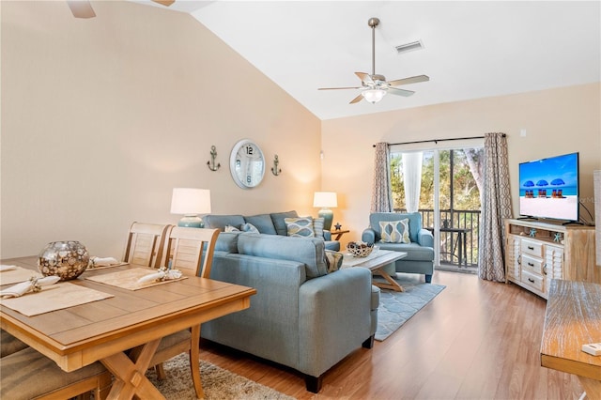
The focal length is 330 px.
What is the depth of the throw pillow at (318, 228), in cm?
523.0
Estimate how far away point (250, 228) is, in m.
4.19
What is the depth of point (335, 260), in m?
2.43
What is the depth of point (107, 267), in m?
2.19
